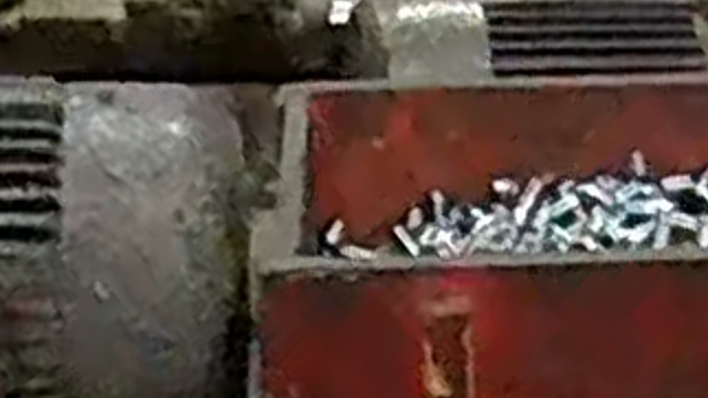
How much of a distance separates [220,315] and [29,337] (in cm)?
9.2

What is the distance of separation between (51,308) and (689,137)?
399 mm

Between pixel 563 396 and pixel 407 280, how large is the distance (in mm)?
96

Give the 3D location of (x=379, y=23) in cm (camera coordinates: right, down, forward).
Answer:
(1.9, -13.1, 107.7)

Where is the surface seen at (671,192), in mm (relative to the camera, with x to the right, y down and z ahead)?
(188, -4, 840)

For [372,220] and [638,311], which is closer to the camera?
[638,311]

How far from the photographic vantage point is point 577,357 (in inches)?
26.27

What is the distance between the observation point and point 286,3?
1.33m

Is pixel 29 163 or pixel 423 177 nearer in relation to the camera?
pixel 29 163

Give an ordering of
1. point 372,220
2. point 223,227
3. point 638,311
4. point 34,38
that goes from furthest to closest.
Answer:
point 34,38 → point 372,220 → point 223,227 → point 638,311

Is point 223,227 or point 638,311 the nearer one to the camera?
point 638,311

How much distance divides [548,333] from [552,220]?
17.7 centimetres

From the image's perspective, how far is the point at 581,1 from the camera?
3.614ft

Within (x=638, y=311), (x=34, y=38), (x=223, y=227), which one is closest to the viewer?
(x=638, y=311)

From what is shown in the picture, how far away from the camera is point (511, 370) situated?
0.67m

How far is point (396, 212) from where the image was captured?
88.9 centimetres

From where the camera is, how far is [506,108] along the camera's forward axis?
883 millimetres

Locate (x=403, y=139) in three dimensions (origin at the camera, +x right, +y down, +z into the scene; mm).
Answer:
(30, -36, 882)

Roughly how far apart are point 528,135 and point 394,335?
10.00 inches

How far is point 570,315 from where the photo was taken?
657mm

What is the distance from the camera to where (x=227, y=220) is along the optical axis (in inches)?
28.88

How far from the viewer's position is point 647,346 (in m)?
0.67

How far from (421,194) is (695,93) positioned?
18.0 centimetres
